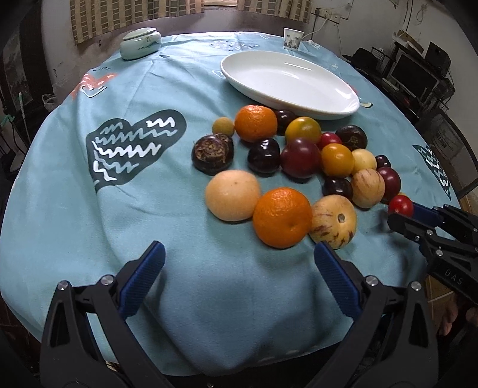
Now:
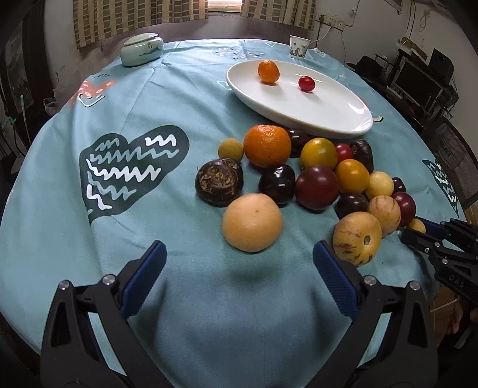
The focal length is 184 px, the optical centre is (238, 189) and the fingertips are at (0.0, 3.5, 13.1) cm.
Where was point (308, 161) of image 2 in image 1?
[292, 135]
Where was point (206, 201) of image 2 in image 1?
[200, 170]
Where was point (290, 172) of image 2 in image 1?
[275, 144]
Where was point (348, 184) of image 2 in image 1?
[333, 166]
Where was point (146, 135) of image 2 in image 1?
[147, 118]
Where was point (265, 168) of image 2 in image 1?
[253, 143]
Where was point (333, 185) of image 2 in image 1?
[315, 155]
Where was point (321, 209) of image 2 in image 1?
[305, 177]
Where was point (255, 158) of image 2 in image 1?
[244, 133]
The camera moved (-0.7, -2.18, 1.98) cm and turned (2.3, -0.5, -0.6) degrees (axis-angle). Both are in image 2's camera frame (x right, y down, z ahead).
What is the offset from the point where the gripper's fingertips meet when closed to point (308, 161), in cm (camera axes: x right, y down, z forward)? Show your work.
In image 1: (292, 135)
Lens distortion: small
With the camera's turn undone = (292, 135) rotated by (-2.3, 0.5, 0.6) degrees = (294, 143)
Shift in y = 143 - 161 = -18 px
Pixels from centre = 143 - 189 = -46 px
Depth = (focal length * move down - pixels from centre * move ahead) / shift = (184 * (-2.18) - (-46) * 1.98) / (-18) = (-401.12 - (-91.08)) / (-18) = -310.04 / (-18) = 17.2 cm
Right of the camera ~ 6.9 cm
Down from the camera ~ -2.8 cm
Offset = (right, down, depth) - fingertips = (6.9, -2.8, 17.2) - (0.0, 3.5, 13.1) = (6.9, -6.3, 4.1) cm
Between the fingers? no
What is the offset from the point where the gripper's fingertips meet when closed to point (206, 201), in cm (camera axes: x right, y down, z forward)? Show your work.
In image 1: (200, 170)
Lens distortion: small
With the camera's turn undone = (200, 170) rotated by (-2.3, 0.5, 0.6) degrees = (202, 177)
Shift in y = 177 - 201 = -24 px
Pixels from centre = 177 - 189 = -12 px
Depth = (focal length * move down - pixels from centre * move ahead) / shift = (184 * (-2.18) - (-12) * 1.98) / (-24) = (-401.12 - (-23.76)) / (-24) = -377.36 / (-24) = 15.7 cm
Right of the camera = (x - centre x) * depth / focal length = (206 - 238) * 15.7 / 184 = -2.7 cm
Down from the camera = (y - centre y) * depth / focal length = (201 - 189) * 15.7 / 184 = 1.0 cm
Offset = (right, down, depth) - fingertips = (-2.7, 1.0, 15.7) - (0.0, 3.5, 13.1) = (-2.7, -2.5, 2.6) cm
Between the fingers? no
